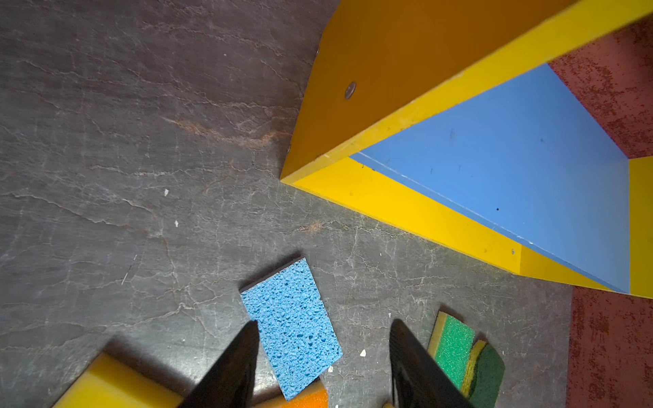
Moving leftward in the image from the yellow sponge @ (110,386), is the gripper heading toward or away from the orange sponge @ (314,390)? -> Away from.
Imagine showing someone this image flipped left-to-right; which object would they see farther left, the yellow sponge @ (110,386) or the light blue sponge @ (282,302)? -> The light blue sponge.
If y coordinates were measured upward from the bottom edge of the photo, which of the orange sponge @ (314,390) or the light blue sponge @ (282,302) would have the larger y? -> The light blue sponge.
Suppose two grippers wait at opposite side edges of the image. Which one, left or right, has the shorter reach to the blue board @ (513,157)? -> Right.
